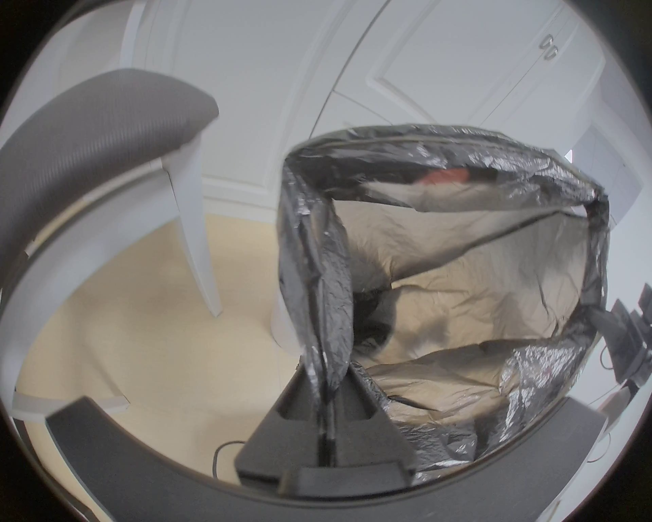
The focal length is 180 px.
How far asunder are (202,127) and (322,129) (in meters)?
0.352

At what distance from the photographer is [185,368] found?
0.938ft

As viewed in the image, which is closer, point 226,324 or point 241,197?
point 226,324

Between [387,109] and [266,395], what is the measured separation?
70.9 cm

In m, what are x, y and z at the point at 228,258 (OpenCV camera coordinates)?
(-0.279, -0.009, 0.466)

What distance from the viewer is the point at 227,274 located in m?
0.442

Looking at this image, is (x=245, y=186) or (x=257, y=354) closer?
(x=257, y=354)

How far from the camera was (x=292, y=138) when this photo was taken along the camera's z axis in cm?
35.3

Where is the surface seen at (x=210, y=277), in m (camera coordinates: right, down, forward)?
(-0.175, 0.023, 0.236)

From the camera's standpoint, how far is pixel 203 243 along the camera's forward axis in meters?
0.178

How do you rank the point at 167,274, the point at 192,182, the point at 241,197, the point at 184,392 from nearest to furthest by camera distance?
the point at 192,182, the point at 184,392, the point at 167,274, the point at 241,197

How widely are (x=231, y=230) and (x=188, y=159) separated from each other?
46.7 centimetres

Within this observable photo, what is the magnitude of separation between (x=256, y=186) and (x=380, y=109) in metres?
0.372

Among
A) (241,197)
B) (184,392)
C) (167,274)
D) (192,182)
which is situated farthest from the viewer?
(241,197)

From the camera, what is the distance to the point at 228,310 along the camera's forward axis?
1.307ft

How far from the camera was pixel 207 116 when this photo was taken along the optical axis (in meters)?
0.075

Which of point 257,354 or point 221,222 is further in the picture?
point 221,222

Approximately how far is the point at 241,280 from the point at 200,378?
0.874 feet

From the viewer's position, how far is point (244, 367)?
34.8 centimetres

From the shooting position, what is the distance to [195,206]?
0.434 ft

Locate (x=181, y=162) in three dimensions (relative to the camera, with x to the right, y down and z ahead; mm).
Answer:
(-101, -70, 92)

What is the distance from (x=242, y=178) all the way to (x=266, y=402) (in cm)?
56.3

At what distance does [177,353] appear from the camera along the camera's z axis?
0.292 metres
